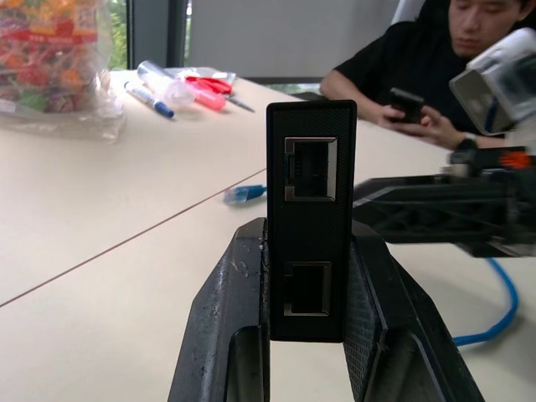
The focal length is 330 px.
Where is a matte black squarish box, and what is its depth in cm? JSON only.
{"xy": [311, 219], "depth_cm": 7.8}
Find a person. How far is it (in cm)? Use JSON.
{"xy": [436, 64], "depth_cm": 88.3}
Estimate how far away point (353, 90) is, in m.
0.920
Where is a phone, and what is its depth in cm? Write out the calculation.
Position in the image: (405, 105)
Edges: (391, 104), (422, 107)
Size in pixels = sqrt((422 - 391)^2 + (107 - 104)^2) = 31 px
Actual size: about 6.8 cm
Depth = focal length * actual size / size in pixels = 330 * 6.8 / 31 = 72.4 cm
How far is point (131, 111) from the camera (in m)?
0.466
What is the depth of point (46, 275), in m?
0.197
